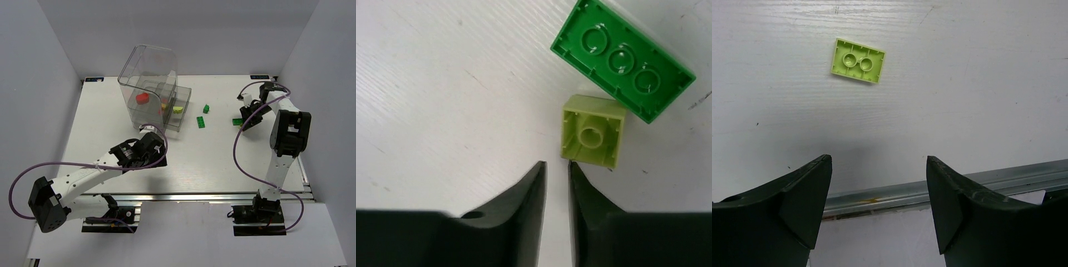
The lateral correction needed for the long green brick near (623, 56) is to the right.
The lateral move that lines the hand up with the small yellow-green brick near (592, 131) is 0.019 m to the right.
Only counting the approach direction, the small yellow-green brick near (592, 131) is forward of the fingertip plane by 0.010 m.
